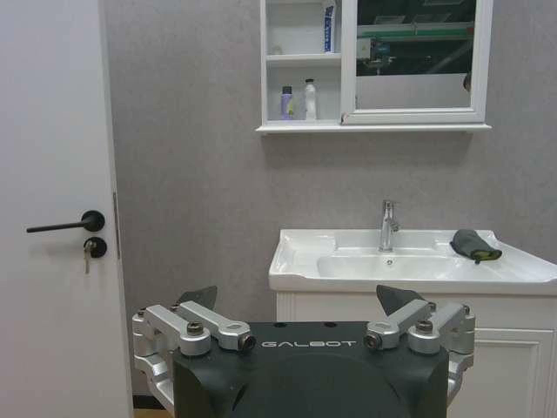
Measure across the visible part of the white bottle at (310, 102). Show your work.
Real span ≈ 14.0 cm
Edge pixels: (309, 78), (311, 120)
Span in pixels = √((311 - 309)² + (120 - 78)²) = 42 px
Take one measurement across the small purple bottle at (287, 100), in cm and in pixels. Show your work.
Real span ≈ 11.6 cm
Edge pixels: (287, 85), (287, 119)
Span in pixels = 119 - 85 = 34 px
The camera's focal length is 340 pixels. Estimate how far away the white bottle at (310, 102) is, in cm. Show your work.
Distance = focal length · real span / span in pixels = 340 · 14.0 / 42 = 113.3 cm
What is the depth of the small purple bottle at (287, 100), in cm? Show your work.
Distance = focal length · real span / span in pixels = 340 · 11.6 / 34 = 116.0 cm
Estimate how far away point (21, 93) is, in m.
0.737
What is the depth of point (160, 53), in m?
1.240
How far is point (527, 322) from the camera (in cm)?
85.2
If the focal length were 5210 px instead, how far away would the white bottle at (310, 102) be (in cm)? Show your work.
Distance = focal length · real span / span in pixels = 5210 · 14.0 / 42 = 1736.7 cm
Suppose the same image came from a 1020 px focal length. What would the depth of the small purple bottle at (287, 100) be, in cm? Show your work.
Distance = focal length · real span / span in pixels = 1020 · 11.6 / 34 = 348.0 cm
